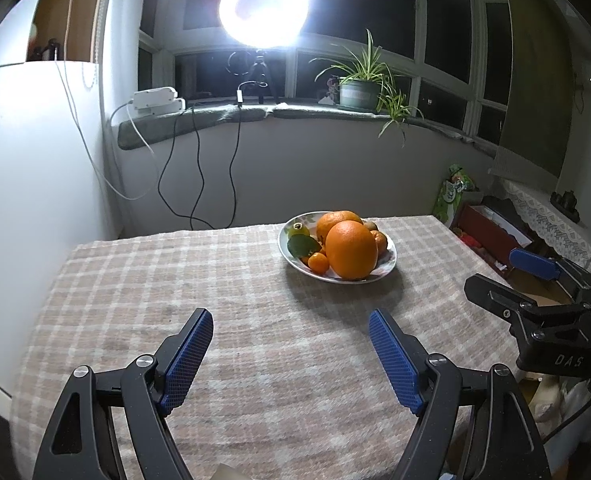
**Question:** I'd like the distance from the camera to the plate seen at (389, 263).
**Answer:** Around 32.8 centimetres.

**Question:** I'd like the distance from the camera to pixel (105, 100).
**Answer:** Around 43.6 centimetres.

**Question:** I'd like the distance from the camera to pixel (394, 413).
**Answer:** Around 17.6 centimetres.

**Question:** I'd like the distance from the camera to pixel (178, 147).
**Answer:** Around 55.1 centimetres.

